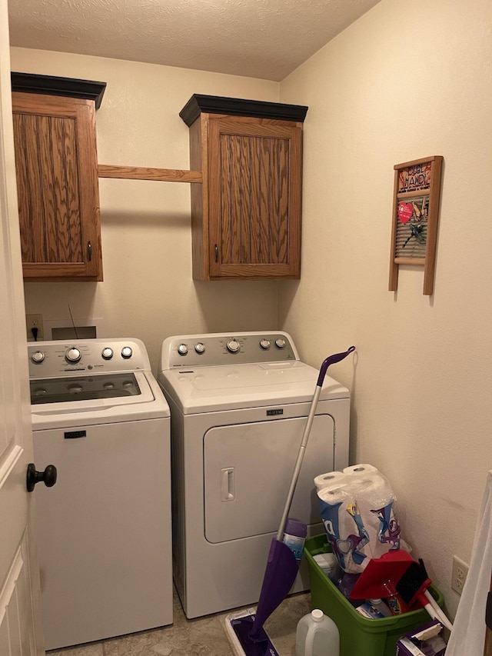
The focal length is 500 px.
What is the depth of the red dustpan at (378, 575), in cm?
165.9
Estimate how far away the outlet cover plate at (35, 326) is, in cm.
251.6
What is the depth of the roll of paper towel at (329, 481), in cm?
190.9
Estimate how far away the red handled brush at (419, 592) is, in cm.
168.4
